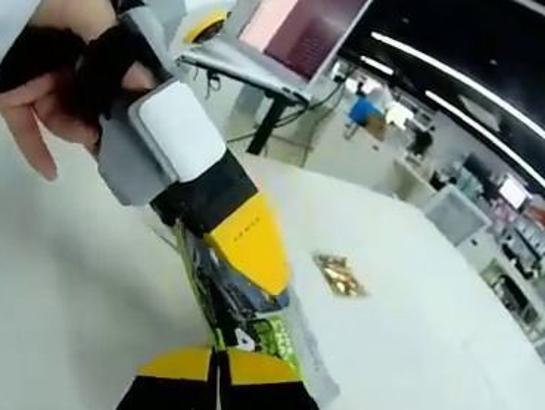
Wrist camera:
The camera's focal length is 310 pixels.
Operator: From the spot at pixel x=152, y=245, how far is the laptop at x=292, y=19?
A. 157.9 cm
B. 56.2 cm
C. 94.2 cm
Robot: B.
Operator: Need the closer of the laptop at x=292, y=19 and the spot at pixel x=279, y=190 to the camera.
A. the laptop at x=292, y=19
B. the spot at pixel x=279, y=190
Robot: B.
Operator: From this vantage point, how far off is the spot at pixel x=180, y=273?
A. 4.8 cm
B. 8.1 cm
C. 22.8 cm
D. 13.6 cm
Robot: C.
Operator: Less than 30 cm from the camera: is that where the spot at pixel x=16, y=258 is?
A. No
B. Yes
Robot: B.
